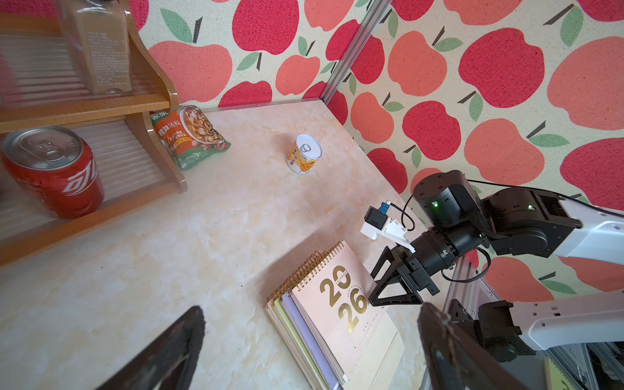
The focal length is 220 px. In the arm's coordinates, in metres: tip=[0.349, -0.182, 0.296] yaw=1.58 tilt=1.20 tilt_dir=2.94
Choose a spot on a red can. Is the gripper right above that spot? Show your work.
Red can: at (48, 161)
Where the gripper would land: (209, 359)
Offset right in the image: about -0.209 m
Offset up in the image: about 0.141 m
Image right, in the arm's axes = (cos(yaw), sin(yaw)) = (cos(1.58), sin(1.58)) = (-0.009, 1.000)
Image up, in the arm's axes = (-sin(yaw), cos(yaw)) = (-1.000, -0.009)
Move = offset right * image right + offset up * image up = -0.209 * (-0.009, 1.000) + 0.141 * (-1.000, -0.009) = (-0.139, -0.210) m
Goal = tip + move = (0.349, -0.182) + (-0.139, -0.210) = (0.210, -0.392) m
Distance to move = sqrt((-0.139)^2 + (-0.210)^2) = 0.252 m
Lined up (within 0.02 m)? 0.252 >= 0.02, so no
